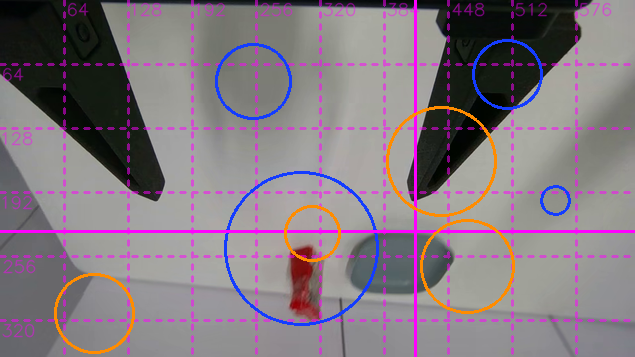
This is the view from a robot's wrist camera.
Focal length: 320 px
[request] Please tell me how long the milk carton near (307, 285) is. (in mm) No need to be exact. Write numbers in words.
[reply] Ninety-three millimetres.
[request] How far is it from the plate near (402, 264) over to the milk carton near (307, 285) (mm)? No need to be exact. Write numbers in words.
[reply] One hundred sixty-three millimetres.
